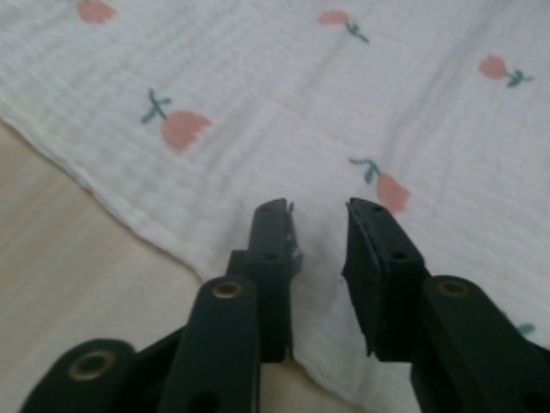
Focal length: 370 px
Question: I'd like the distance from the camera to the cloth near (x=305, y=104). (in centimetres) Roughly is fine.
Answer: 15 cm

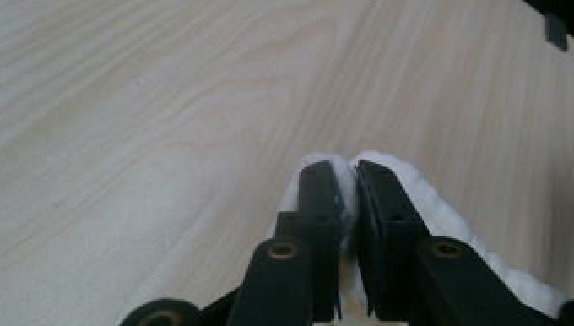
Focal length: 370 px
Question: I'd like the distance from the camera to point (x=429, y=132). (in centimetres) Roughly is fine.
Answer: 19 cm

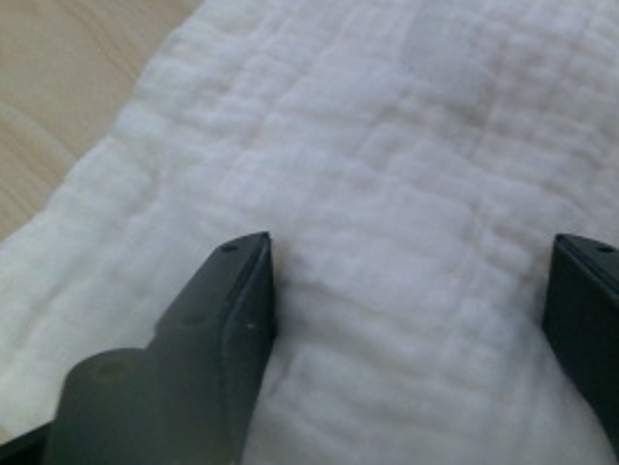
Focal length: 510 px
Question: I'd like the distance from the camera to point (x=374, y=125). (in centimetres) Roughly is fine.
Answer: 12 cm

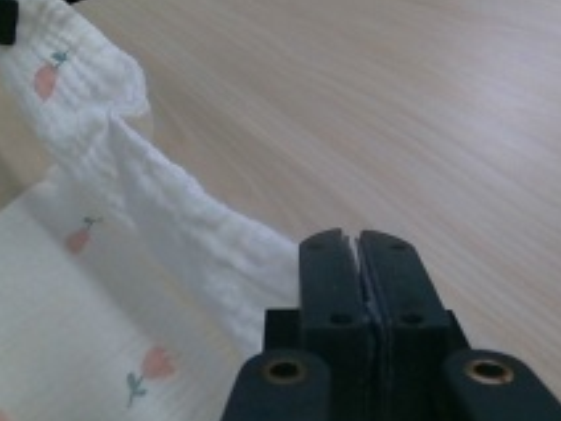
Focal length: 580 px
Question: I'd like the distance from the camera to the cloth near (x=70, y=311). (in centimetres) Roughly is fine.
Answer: 28 cm

